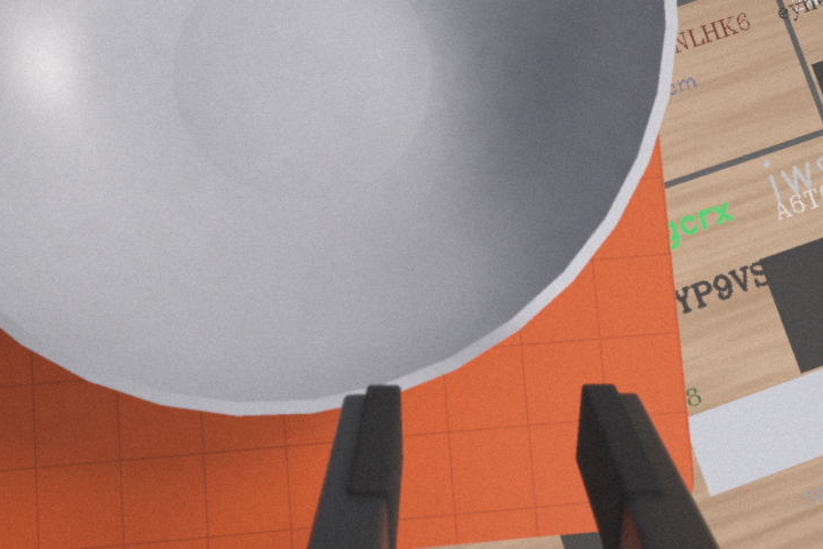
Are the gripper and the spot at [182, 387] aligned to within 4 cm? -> no
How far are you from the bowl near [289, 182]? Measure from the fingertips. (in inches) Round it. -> 4 in
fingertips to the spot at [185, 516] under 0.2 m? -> yes
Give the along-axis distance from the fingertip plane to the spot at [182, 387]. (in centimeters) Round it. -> 2 cm
